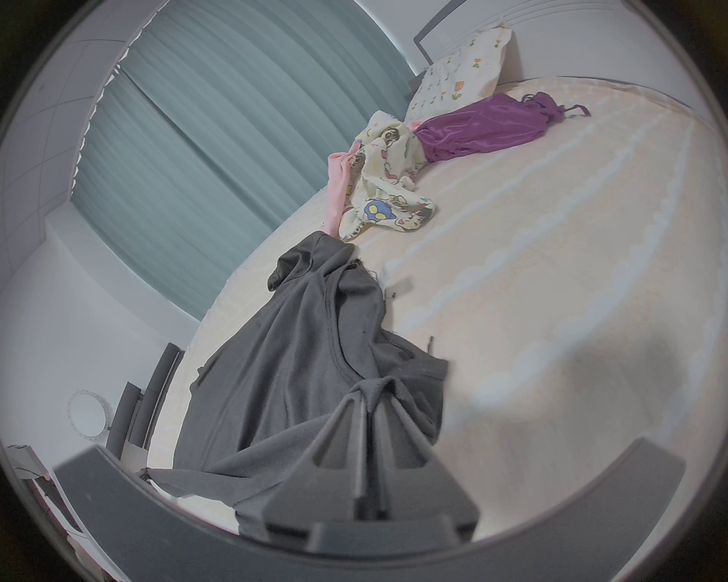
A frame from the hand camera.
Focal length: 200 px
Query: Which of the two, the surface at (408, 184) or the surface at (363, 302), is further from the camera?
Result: surface at (408, 184)
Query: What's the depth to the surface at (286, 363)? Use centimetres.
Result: 21.1
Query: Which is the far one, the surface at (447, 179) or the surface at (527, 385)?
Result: surface at (447, 179)
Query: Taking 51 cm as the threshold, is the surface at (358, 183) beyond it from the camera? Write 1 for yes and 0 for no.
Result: 0
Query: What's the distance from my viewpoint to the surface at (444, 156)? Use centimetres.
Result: 30.6
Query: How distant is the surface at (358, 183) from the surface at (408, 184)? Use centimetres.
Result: 8.0
